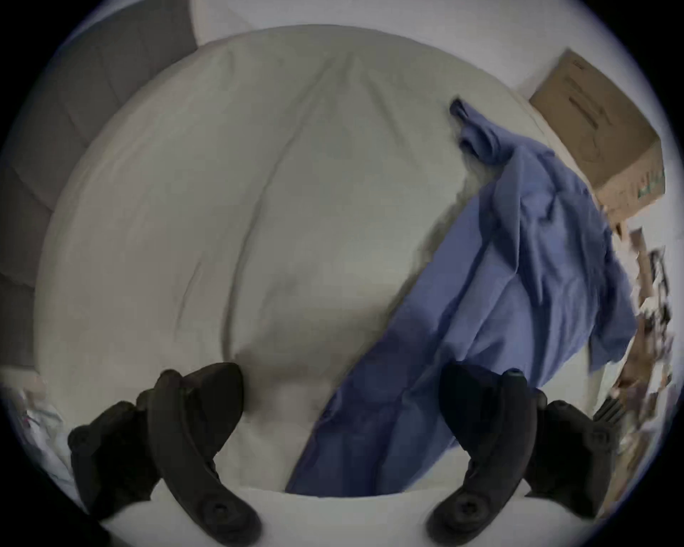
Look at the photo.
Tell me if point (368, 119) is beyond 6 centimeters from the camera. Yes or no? yes
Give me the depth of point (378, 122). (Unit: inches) 4.0 inches
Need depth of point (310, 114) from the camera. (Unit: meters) 0.102 meters
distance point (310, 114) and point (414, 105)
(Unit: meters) 0.082 meters
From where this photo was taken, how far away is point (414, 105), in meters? 0.114 meters
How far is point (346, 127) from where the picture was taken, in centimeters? 10.2 centimeters
